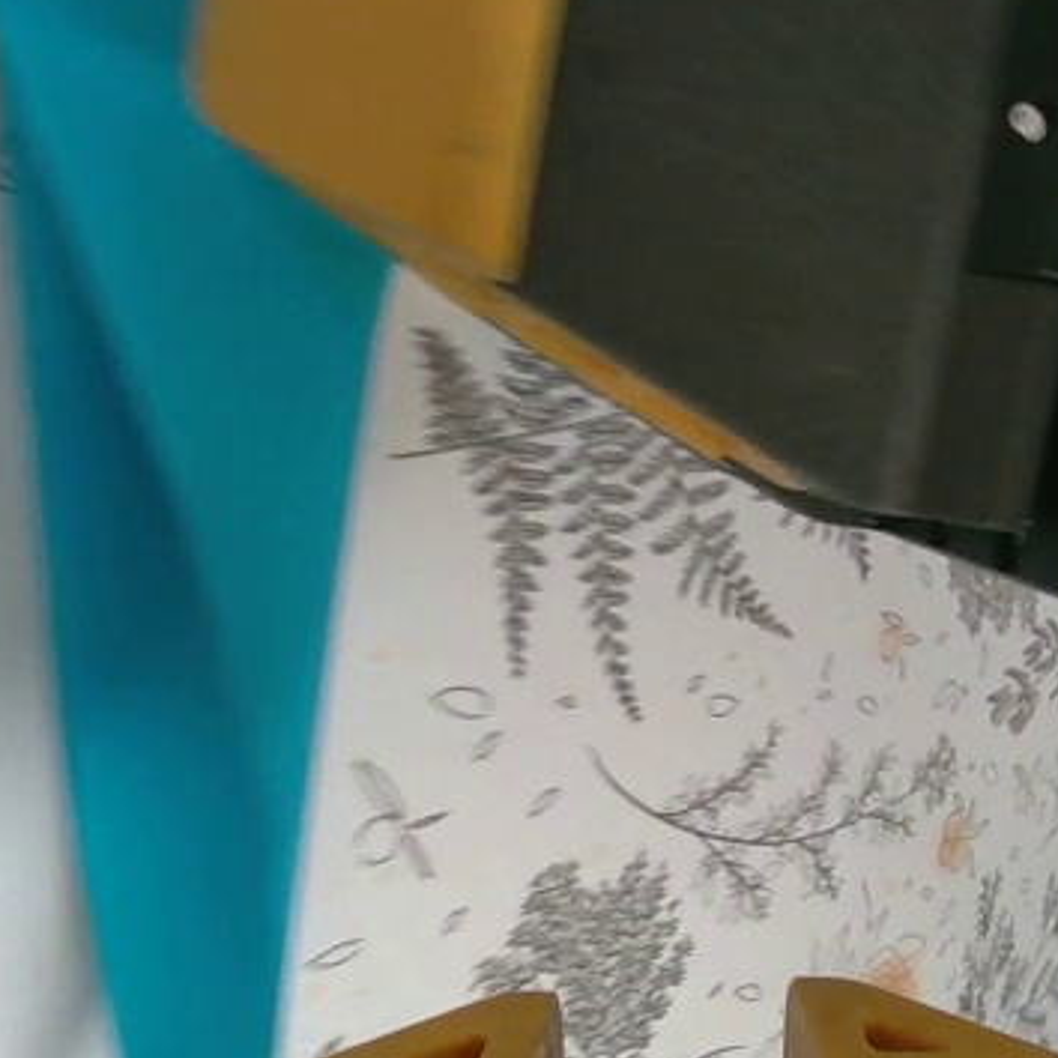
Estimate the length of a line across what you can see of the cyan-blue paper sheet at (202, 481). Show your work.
Physical size ≈ 3.5 cm
Opposite edges: (42, 503), (350, 461)
Apparent size = √((350 − 42)² + (503 − 461)²) = 311 px
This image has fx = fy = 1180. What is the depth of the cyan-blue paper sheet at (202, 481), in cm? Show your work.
Depth = focal length × physical size ÷ apparent size = 1180 × 3.5 ÷ 311 = 13.3 cm
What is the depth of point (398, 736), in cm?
15.1
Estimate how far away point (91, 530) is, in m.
0.116
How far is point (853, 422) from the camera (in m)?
0.086
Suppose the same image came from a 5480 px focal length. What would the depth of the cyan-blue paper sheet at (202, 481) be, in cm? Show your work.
Depth = focal length × physical size ÷ apparent size = 5480 × 3.5 ÷ 311 = 61.7 cm
